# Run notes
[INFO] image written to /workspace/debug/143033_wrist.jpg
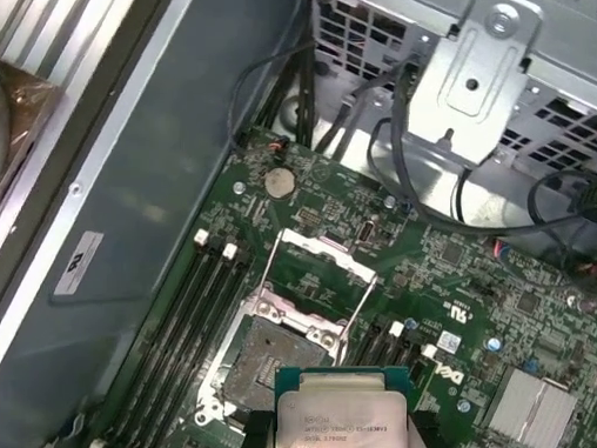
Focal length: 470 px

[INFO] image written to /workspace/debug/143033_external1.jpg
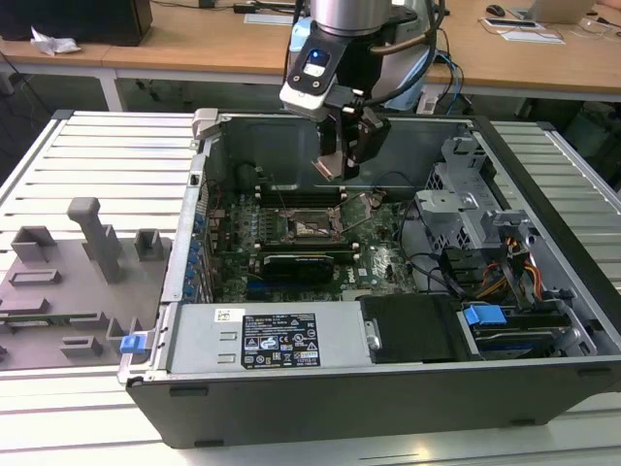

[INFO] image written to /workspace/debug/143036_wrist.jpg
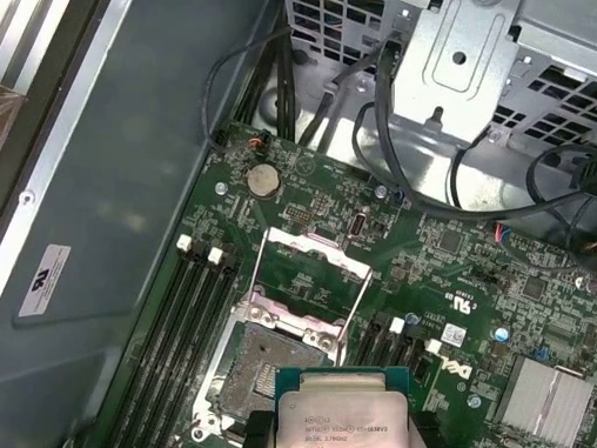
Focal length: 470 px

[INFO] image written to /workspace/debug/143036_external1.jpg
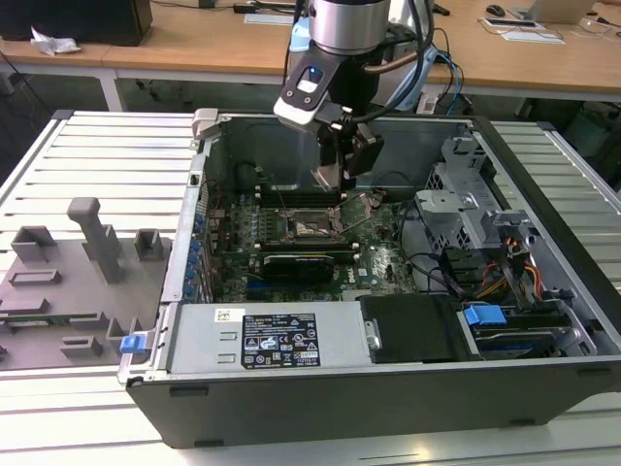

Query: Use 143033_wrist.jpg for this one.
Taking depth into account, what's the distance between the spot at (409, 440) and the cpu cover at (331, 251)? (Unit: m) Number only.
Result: 0.170
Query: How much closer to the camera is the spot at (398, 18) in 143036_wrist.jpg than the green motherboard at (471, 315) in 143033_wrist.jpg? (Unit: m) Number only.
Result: 0.061
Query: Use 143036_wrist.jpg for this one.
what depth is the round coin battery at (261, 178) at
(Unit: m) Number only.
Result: 0.293
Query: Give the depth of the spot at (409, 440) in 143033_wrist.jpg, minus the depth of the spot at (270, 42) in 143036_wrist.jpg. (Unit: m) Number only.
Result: -0.178
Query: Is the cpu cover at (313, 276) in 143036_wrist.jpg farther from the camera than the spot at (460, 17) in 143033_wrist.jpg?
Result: Yes
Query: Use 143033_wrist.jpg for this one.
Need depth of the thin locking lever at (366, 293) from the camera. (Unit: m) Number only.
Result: 0.300
